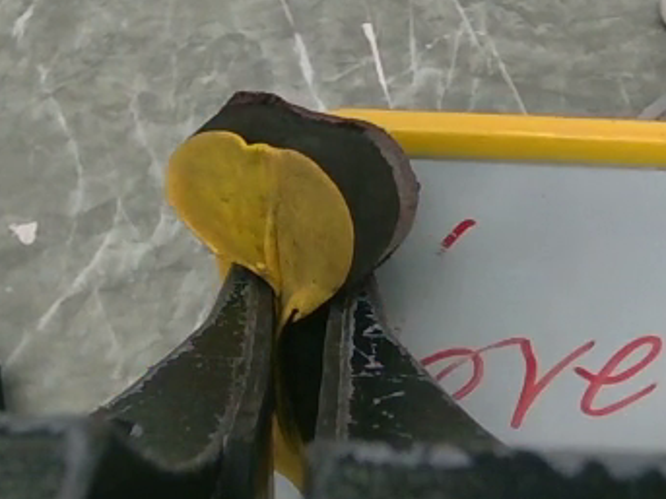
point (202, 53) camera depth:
429 mm
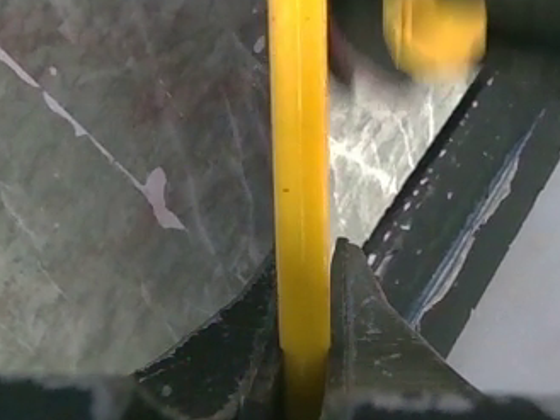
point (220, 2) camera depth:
317 mm
